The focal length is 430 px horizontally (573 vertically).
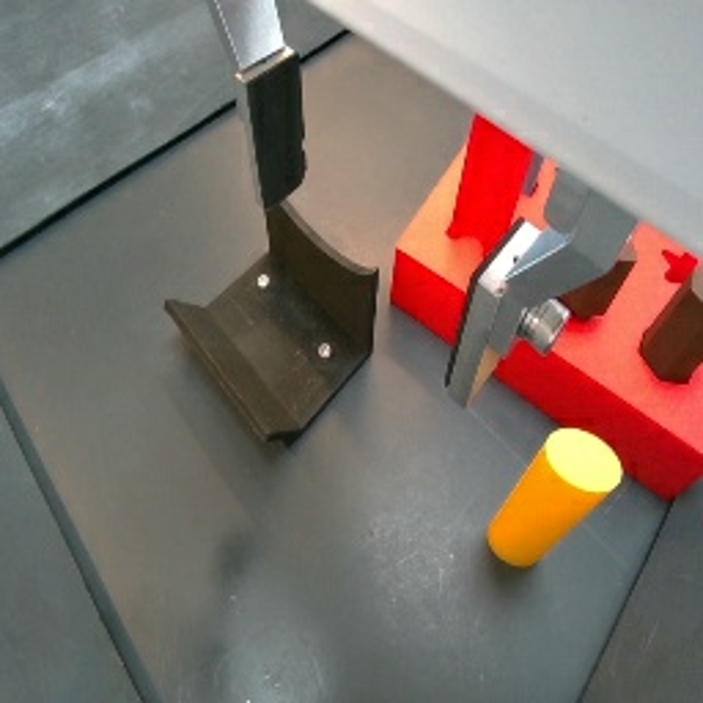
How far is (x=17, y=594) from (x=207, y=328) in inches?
6.55

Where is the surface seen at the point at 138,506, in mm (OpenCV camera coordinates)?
(-140, 79, 290)

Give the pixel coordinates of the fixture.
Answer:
[278, 344]

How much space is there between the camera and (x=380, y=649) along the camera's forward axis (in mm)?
254

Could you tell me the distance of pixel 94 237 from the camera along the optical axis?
398mm

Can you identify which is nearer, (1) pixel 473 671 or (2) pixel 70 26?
(1) pixel 473 671

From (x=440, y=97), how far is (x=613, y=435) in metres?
0.35

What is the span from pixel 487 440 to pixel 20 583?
302 millimetres

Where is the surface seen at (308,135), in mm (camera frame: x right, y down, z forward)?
(-38, -176, 466)

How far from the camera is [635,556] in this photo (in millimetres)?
277

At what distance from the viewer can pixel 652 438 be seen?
0.27 metres

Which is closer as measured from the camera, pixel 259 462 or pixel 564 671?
pixel 564 671

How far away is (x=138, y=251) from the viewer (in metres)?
0.39

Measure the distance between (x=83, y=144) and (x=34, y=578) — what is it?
30.9 centimetres

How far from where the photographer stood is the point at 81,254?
1.280 ft

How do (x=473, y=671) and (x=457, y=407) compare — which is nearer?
(x=473, y=671)

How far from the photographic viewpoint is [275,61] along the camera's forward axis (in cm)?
11.6

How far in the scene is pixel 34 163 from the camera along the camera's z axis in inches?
15.48
